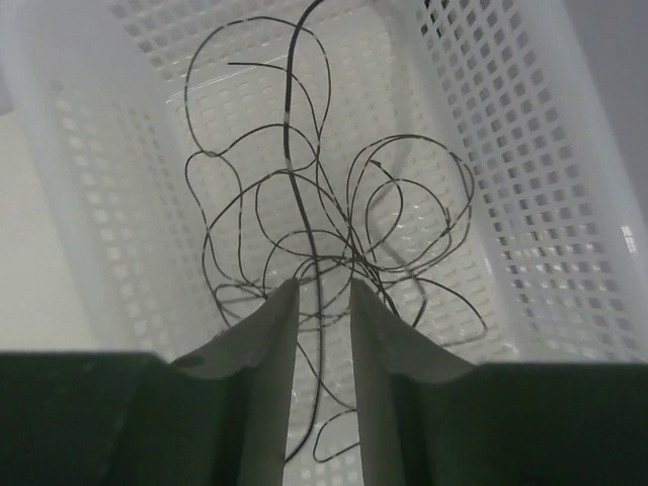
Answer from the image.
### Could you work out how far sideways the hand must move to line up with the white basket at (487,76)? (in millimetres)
right: 105 mm

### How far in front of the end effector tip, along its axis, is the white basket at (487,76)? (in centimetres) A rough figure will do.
16 cm

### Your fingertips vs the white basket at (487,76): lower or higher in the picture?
lower

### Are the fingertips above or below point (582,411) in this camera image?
above

